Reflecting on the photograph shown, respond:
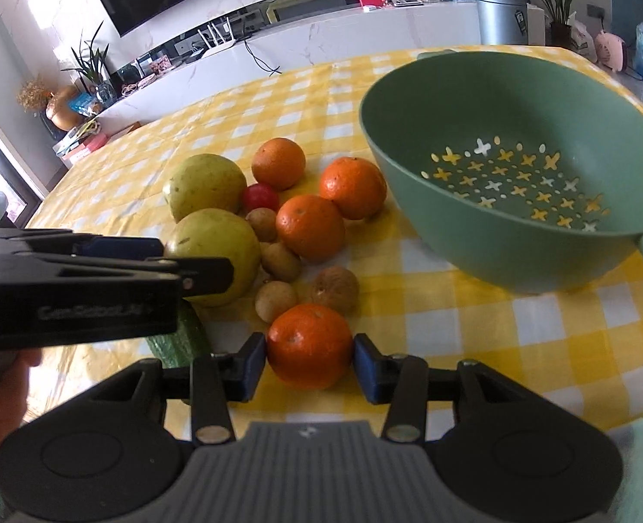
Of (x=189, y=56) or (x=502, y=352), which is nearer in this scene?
(x=502, y=352)

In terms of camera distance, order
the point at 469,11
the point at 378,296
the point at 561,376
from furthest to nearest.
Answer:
1. the point at 469,11
2. the point at 378,296
3. the point at 561,376

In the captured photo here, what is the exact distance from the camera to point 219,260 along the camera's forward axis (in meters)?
0.156

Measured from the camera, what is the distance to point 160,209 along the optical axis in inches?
12.71

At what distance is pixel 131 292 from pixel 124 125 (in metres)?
2.304

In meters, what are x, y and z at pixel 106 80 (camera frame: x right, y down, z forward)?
(-1.502, -1.290, 1.648)

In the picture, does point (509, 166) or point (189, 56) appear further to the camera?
point (189, 56)

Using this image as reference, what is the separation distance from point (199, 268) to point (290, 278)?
2.88 inches

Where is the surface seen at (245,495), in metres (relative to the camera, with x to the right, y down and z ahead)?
(-0.011, 0.035, 0.039)

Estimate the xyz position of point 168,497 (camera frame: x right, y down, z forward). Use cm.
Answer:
(-2.3, 3.6, 3.5)

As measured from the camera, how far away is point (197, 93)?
5.271 ft

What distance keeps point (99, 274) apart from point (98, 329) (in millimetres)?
20

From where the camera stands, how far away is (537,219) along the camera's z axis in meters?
0.189

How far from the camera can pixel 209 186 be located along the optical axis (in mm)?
233

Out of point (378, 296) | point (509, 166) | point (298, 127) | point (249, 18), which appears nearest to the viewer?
point (378, 296)

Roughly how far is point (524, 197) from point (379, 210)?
0.112 metres

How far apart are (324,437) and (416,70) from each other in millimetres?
239

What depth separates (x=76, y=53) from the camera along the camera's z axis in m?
1.413

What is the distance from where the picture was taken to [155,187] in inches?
14.23

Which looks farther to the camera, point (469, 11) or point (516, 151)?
point (469, 11)

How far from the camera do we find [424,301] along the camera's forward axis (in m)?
0.179

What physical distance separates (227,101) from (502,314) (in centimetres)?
50.7

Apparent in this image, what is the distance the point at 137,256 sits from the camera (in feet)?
0.599
